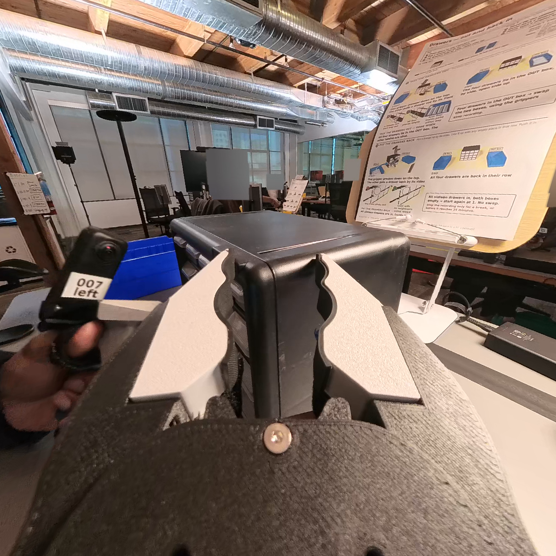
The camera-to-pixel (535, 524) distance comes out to 0.6 feet.
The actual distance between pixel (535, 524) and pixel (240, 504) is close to 1.0 feet.
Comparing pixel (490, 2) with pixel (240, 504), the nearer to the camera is pixel (240, 504).
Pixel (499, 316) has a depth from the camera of 5.5 feet.
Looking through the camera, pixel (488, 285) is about 4.4 feet away.
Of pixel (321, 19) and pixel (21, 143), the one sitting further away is pixel (21, 143).
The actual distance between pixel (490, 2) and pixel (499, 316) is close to 12.9 feet.
